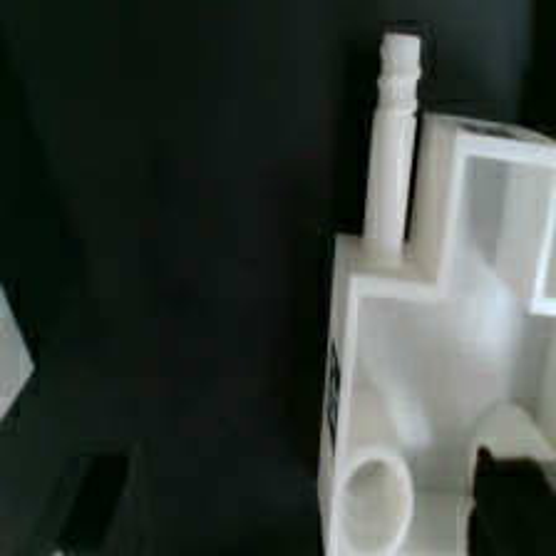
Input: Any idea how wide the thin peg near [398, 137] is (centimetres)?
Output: 1.5 centimetres.
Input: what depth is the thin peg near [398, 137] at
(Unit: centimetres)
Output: 13.8 centimetres.
